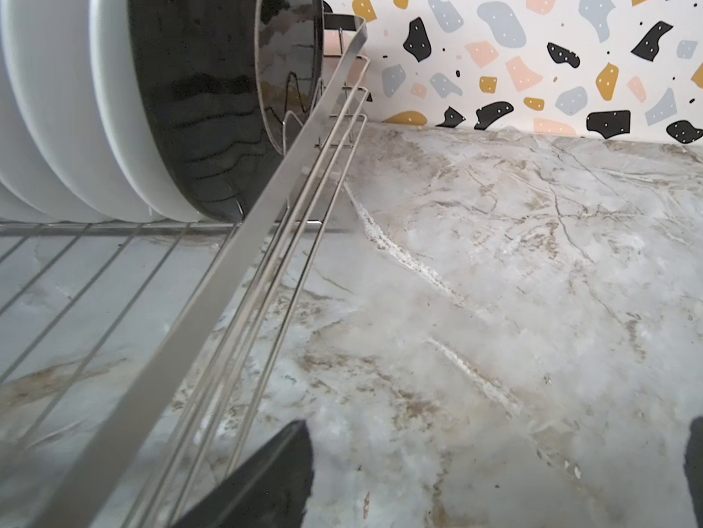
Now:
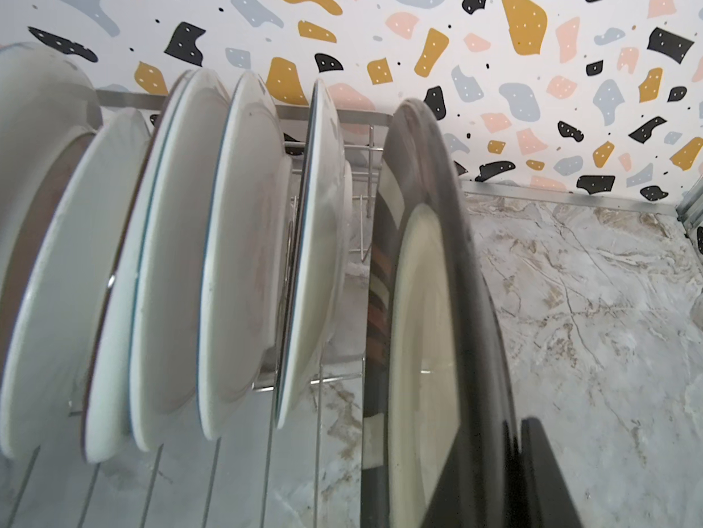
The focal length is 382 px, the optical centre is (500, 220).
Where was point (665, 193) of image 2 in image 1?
[699, 130]
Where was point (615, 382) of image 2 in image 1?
[608, 275]
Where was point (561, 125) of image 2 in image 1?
[550, 47]
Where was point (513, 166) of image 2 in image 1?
[510, 107]
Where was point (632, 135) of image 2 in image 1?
[636, 51]
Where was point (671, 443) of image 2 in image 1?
[689, 343]
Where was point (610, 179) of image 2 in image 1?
[625, 116]
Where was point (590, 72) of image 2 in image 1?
out of view
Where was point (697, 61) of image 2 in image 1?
out of view
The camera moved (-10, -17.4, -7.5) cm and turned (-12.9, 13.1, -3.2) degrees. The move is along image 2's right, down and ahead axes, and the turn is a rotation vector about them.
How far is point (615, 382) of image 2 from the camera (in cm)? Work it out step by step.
In image 1: (608, 275)
Lens distortion: small, but non-square pixels can throw off triangulation
Depth ~ 37.5 cm
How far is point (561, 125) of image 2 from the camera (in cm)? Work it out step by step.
In image 1: (550, 47)
Lens distortion: small, but non-square pixels can throw off triangulation
Depth ~ 47.3 cm
